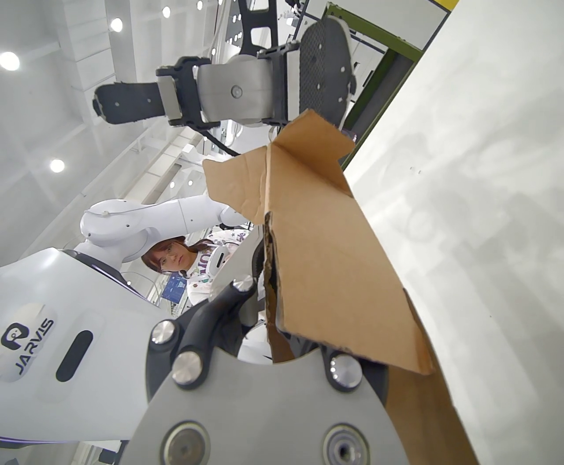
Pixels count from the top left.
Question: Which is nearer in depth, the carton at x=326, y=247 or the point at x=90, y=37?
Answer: The carton at x=326, y=247.

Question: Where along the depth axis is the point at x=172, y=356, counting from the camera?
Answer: 6.3 cm.

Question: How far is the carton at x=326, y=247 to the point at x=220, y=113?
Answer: 13.3 cm.

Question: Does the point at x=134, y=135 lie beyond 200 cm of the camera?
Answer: Yes.

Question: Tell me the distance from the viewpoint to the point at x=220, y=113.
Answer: 15.8 cm.

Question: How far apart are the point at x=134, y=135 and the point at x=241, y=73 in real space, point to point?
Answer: 566.0 cm.

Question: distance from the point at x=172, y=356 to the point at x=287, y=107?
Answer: 15.1 cm.

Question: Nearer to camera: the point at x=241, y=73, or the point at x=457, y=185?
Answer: The point at x=241, y=73.

